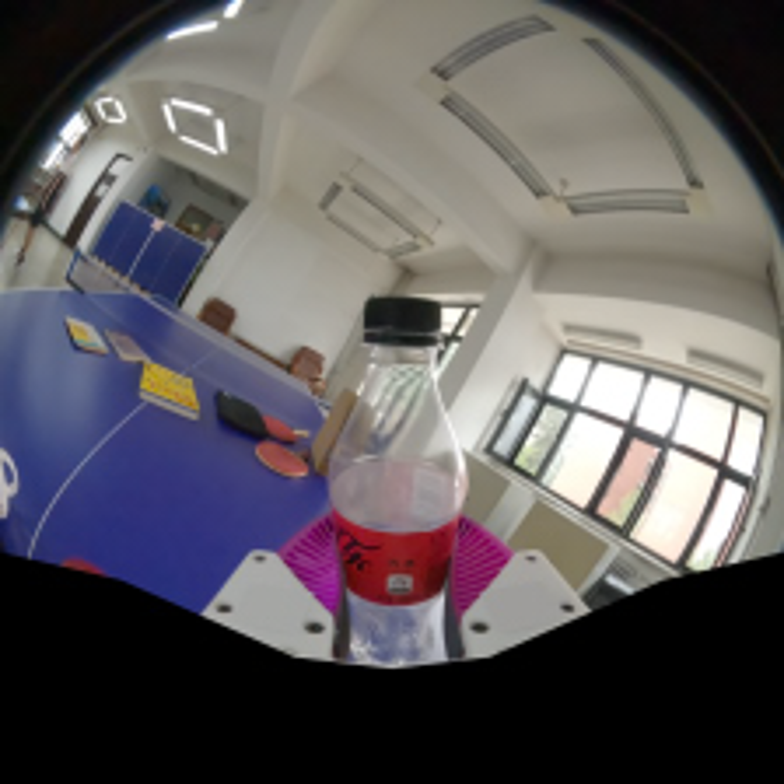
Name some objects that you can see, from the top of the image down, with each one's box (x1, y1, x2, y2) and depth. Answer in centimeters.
brown chair: [196, 298, 234, 336], 502.6 cm
brown chair: [287, 346, 326, 396], 621.5 cm
yellow book: [140, 364, 200, 420], 67.1 cm
cardboard box: [312, 388, 357, 476], 101.2 cm
red table tennis paddle: [256, 441, 308, 480], 79.7 cm

